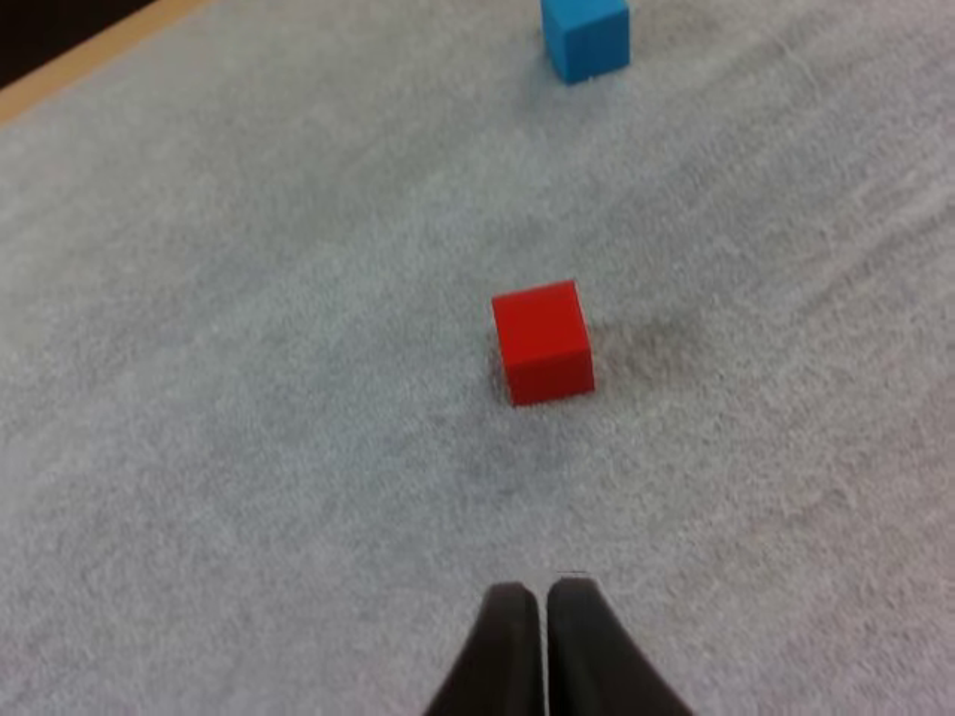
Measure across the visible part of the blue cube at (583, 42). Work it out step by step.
True span ≈ 4.8 cm
Edges: (545, 42), (630, 42)
Span in pixels = 630 − 545 = 85 px
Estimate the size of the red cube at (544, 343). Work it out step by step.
True span ≈ 5.1 cm
Edges: (532, 289), (556, 398)
Span in pixels = √((556 − 532)² + (398 − 289)²) = 112 px
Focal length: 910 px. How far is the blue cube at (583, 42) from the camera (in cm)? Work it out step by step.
Depth = focal length × true span / span in pixels = 910 × 4.8 / 85 = 51.4 cm
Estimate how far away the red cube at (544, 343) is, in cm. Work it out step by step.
Depth = focal length × true span / span in pixels = 910 × 5.1 / 112 = 41.4 cm
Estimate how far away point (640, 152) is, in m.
0.49
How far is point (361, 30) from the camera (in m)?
0.58
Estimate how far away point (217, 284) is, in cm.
48.6
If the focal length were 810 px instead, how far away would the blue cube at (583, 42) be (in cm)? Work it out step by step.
Depth = focal length × true span / span in pixels = 810 × 4.8 / 85 = 45.7 cm
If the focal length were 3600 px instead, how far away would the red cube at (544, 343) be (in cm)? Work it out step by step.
Depth = focal length × true span / span in pixels = 3600 × 5.1 / 112 = 163.9 cm
